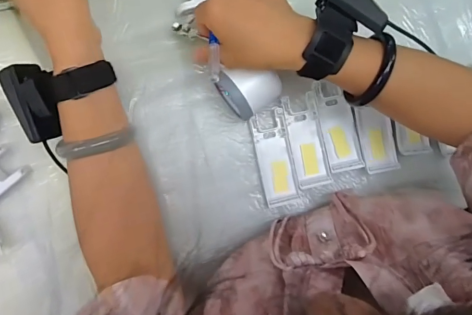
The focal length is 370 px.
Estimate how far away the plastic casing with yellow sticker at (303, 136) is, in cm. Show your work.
Edge pixels: (295, 97), (316, 187)
True size ~ 10.5 cm
Size in pixels = sqrt((316 - 295)**2 + (187 - 97)**2) = 92 px
Distance = focal length * true size / size in pixels = 370 * 10.5 / 92 = 42.2 cm
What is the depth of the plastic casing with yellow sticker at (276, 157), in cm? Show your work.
Edge pixels: (262, 110), (283, 205)
True size ~ 11.0 cm
Size in pixels = sqrt((283 - 262)**2 + (205 - 110)**2) = 97 px
Distance = focal length * true size / size in pixels = 370 * 11.0 / 97 = 42.0 cm
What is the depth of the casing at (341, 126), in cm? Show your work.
Edge pixels: (324, 81), (347, 171)
True size ~ 10.7 cm
Size in pixels = sqrt((347 - 324)**2 + (171 - 81)**2) = 93 px
Distance = focal length * true size / size in pixels = 370 * 10.7 / 93 = 42.6 cm
